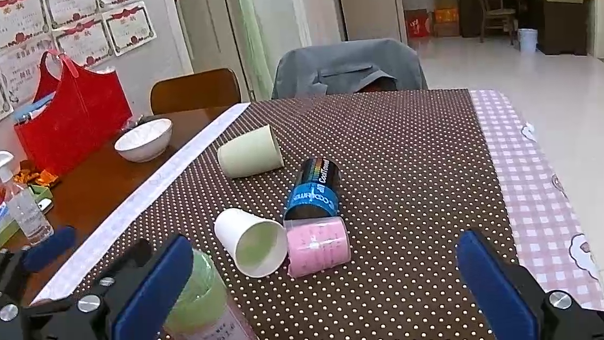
If someone dragged the white paper cup at 253,241 to the pale green cup at 251,150, would that drag bring the object closer to the camera or farther from it?
Farther

Hey, quick question: would the pale green cup at 251,150 be narrow enough for the gripper if the fingers open to 3.2 centimetres?
No

Given the white paper cup at 253,241, is the pale green cup at 251,150 down or up from it in the picture?
Up

Relative to the pink cup at 319,246, is the pale green cup at 251,150 closer to or farther from the camera?
Farther

